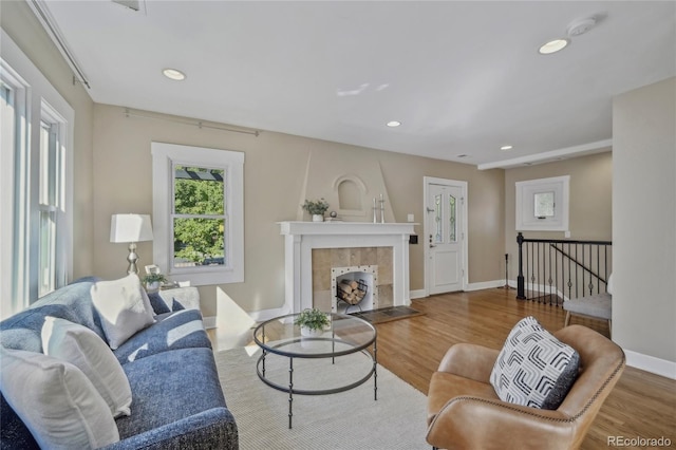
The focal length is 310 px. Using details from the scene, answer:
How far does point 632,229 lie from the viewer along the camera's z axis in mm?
2805

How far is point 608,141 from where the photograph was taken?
4305 mm

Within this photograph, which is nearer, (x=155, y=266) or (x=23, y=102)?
(x=23, y=102)

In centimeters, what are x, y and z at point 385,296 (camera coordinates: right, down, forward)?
(72, 109, 479)

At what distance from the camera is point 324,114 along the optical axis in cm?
352

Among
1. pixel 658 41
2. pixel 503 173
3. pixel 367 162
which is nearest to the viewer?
pixel 658 41

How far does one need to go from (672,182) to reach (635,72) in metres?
0.94

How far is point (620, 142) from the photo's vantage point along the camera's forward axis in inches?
114

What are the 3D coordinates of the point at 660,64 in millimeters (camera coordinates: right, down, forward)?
(2489, -1234, 2422)

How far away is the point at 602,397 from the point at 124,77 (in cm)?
373

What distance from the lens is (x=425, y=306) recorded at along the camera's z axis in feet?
16.0

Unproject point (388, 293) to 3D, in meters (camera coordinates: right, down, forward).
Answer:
(0.77, 1.05, 4.82)

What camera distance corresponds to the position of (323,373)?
2584 mm

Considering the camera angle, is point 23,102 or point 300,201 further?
point 300,201

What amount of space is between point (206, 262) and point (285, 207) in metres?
1.21

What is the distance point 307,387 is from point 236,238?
2147 mm

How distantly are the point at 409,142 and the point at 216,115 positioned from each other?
105 inches

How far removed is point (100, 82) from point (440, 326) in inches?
171

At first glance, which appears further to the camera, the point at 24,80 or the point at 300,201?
the point at 300,201

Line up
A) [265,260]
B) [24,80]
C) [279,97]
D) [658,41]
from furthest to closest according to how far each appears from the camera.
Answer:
1. [265,260]
2. [279,97]
3. [658,41]
4. [24,80]

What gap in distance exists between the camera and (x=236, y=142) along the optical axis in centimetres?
396

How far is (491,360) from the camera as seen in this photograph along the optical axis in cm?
172

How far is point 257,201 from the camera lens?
160 inches
